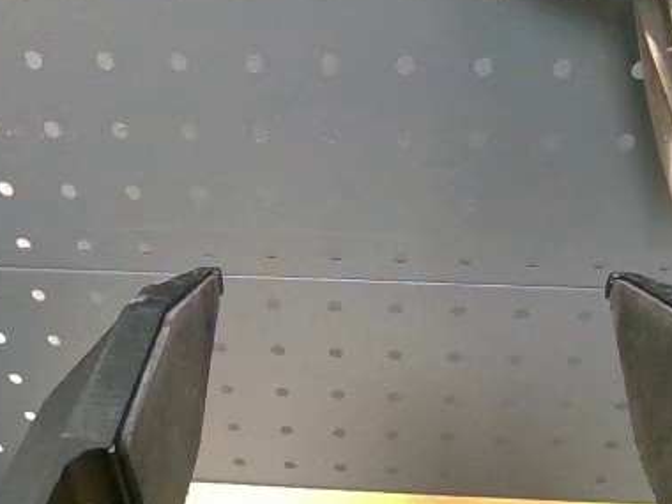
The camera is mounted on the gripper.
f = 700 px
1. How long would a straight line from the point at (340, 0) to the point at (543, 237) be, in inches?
4.1
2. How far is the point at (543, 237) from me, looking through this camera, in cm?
24.1
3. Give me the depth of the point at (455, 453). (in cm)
30.5
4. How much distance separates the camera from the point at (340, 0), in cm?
20.5
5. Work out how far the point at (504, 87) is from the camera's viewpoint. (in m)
0.214
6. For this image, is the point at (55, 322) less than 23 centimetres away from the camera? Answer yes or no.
no
